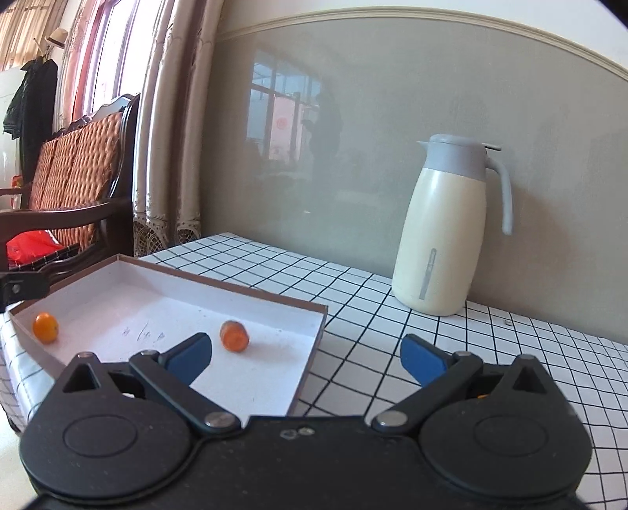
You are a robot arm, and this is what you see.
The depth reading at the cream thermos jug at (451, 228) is 378mm.
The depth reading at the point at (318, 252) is 638mm.
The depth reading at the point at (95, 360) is 72mm.
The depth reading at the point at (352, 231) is 592mm.
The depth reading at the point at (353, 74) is 500mm.
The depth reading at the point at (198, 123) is 628mm.
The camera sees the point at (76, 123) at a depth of 1001mm.
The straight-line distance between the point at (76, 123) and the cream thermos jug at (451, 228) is 1658mm.
